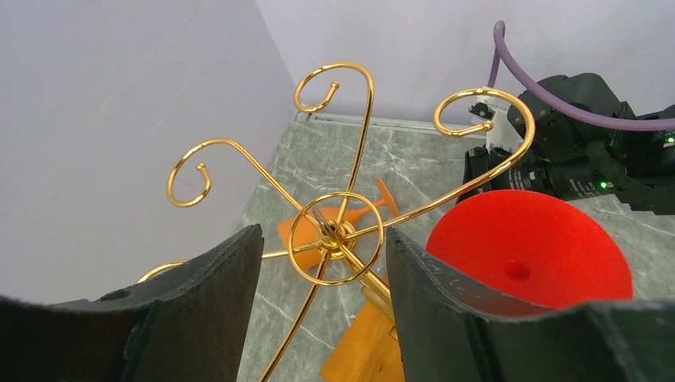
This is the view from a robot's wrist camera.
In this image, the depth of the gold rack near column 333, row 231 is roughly 19.4 cm.
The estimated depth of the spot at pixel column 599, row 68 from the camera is 47.2 cm.
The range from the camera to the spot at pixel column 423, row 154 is 59.6 cm.
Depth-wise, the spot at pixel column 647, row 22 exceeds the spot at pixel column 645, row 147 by 14.6 cm.
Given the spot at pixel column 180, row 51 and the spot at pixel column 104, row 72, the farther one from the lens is the spot at pixel column 180, row 51.
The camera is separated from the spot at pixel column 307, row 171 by 64.3 cm.
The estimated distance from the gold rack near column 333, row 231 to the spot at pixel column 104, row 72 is 35.7 cm.
